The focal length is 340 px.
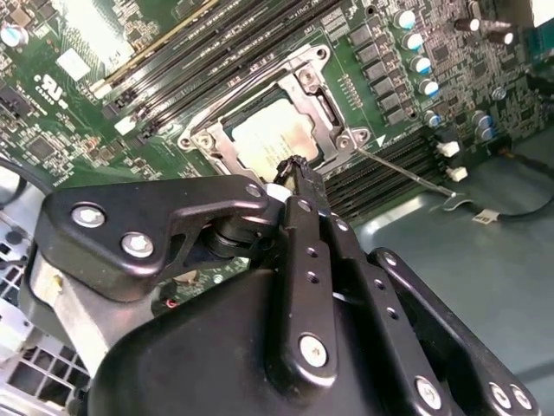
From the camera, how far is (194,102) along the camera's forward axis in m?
0.195

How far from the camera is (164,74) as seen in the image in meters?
0.184

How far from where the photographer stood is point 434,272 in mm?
199

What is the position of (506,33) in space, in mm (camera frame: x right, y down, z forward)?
(122, -91, 179)

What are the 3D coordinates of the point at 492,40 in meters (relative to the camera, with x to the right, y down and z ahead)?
(0.120, -0.091, 0.188)

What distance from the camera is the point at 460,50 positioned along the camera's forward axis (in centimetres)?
19.2

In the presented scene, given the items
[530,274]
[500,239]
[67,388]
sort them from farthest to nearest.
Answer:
[67,388], [500,239], [530,274]

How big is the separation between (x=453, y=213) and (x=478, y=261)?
41 mm

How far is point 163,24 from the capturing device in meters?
0.175

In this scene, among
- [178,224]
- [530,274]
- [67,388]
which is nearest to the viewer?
[178,224]

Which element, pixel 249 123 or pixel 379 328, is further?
pixel 249 123

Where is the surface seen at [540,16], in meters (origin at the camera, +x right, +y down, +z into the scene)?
(0.123, -0.088, 0.158)

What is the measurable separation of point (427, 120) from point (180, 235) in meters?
0.173

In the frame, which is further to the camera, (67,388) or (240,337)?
(67,388)

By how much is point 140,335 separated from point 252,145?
0.157m

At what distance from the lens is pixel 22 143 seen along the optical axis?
0.204m

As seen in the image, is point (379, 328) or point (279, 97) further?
point (279, 97)

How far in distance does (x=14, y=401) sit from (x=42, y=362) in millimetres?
25

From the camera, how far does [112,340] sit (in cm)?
6.5

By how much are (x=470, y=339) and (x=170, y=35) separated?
18.7cm

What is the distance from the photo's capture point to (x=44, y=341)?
0.238 metres

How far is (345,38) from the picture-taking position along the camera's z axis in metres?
0.185
